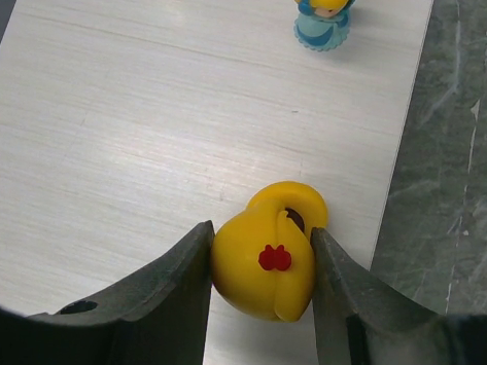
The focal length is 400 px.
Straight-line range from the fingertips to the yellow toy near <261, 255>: 0.024 m.
